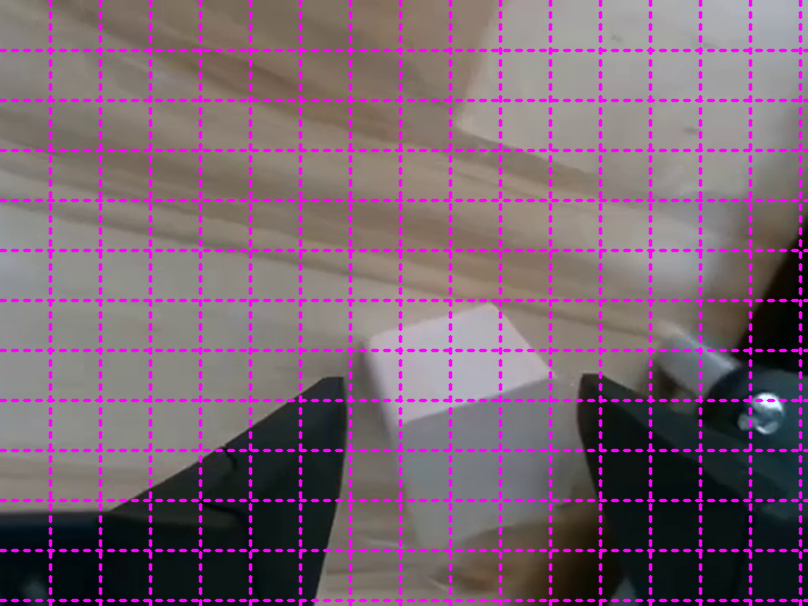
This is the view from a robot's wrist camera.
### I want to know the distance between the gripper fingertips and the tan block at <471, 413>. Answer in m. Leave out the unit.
0.017

